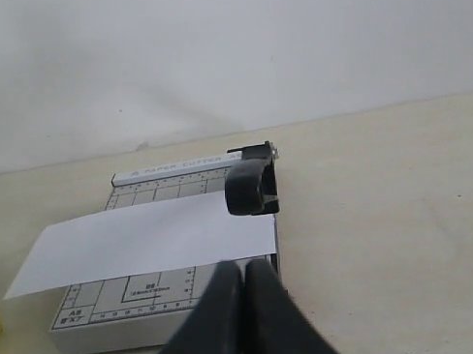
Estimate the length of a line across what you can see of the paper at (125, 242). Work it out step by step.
Real span ≈ 24.9 cm
Edge pixels: (26, 259), (273, 217)
Span in pixels = sqrt((273 - 26)^2 + (259 - 217)^2) = 251 px
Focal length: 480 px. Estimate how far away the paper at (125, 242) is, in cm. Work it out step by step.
Distance = focal length * real span / span in pixels = 480 * 24.9 / 251 = 47.6 cm
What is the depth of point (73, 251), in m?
0.47
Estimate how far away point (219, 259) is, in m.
0.41
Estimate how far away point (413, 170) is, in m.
0.52
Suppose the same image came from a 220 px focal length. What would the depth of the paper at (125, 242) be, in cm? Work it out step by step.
Distance = focal length * real span / span in pixels = 220 * 24.9 / 251 = 21.8 cm
